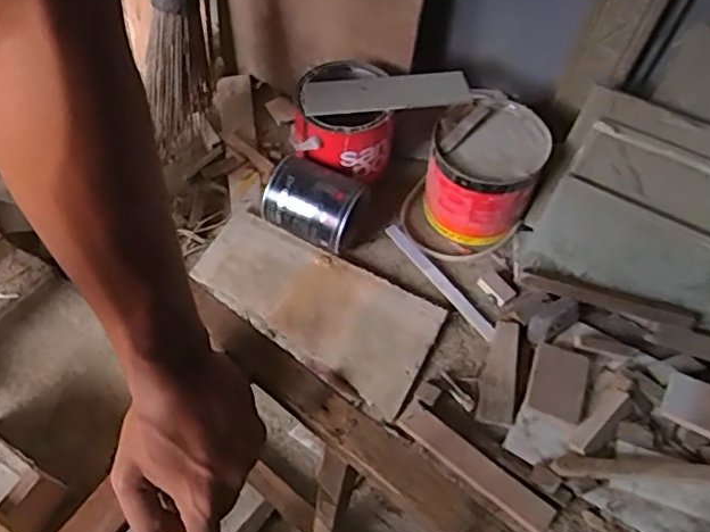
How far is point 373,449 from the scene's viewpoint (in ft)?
1.361

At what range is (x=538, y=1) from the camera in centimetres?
85.1

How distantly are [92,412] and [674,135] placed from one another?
2.690 feet

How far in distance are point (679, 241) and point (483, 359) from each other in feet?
0.944

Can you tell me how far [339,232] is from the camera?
88.6 centimetres

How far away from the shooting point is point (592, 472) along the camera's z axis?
77.8cm

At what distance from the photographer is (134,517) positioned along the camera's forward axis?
0.370m

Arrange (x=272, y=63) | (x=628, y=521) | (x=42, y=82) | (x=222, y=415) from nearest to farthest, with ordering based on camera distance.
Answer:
(x=42, y=82), (x=222, y=415), (x=628, y=521), (x=272, y=63)

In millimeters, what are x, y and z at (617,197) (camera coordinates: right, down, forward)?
(340, -93, 891)

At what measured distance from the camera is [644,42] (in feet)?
2.767

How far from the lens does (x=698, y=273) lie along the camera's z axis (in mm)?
868

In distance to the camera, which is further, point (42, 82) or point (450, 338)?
point (450, 338)

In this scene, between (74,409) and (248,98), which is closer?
(74,409)

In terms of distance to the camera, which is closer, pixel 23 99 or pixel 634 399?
pixel 23 99

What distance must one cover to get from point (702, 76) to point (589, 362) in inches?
14.95

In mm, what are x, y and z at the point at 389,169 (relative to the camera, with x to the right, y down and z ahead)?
(53, -160, 1060)

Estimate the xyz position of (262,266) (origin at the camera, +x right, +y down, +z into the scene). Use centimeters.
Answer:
(-13.8, 0.0, 91.4)

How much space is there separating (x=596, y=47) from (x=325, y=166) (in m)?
0.381

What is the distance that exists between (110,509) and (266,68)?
0.875m

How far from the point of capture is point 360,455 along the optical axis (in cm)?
41.4

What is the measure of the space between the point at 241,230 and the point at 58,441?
1.270ft

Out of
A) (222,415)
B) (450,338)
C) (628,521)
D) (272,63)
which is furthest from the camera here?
(272,63)

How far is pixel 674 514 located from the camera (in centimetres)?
79.3
